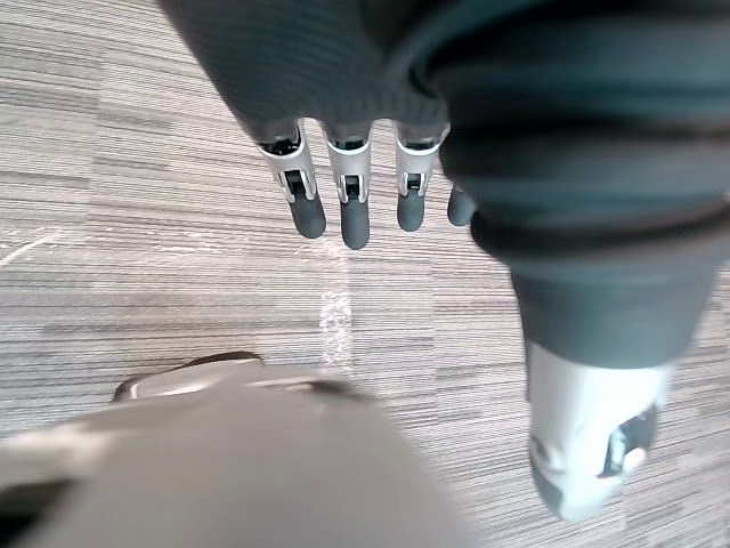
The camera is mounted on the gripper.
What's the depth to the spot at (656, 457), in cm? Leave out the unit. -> 82.6
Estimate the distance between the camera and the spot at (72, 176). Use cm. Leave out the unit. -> 45.1
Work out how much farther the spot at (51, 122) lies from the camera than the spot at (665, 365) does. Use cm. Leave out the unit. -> 38.7
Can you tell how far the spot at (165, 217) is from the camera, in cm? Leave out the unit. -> 48.4
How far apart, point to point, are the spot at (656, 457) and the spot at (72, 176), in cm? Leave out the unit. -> 126.7
